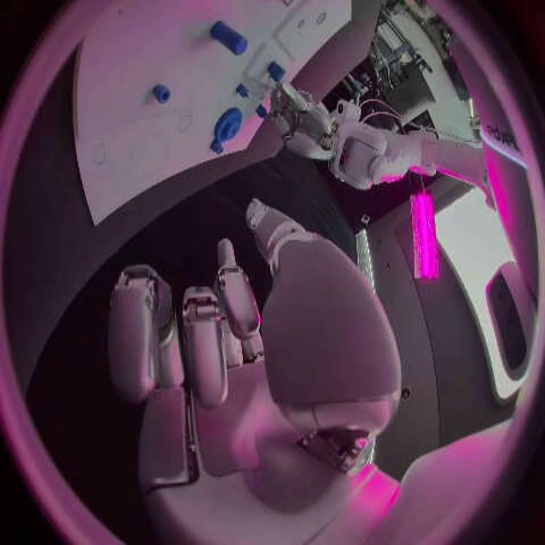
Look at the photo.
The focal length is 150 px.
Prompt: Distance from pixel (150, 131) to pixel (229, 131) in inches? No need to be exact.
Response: 6 in

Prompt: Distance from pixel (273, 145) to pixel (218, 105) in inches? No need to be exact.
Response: 19 in

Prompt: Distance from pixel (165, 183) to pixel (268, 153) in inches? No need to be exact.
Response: 21 in

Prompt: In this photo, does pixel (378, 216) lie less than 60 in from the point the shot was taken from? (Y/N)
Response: N

